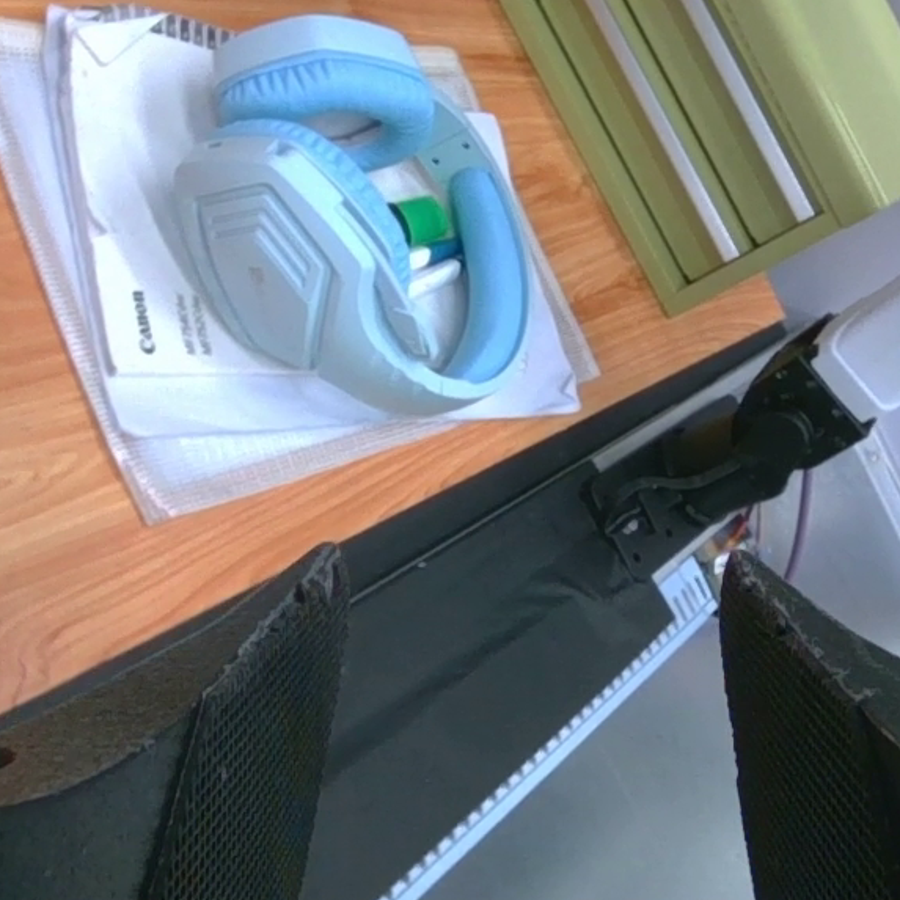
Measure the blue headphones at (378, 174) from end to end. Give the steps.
Actual size: about 15.6 cm
Edges: (311, 368), (416, 65)
Apparent size = sqrt((416 - 311)^2 + (368 - 65)^2) = 321 px
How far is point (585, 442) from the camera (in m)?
0.654
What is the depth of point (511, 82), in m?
0.730
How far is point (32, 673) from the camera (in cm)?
38.7
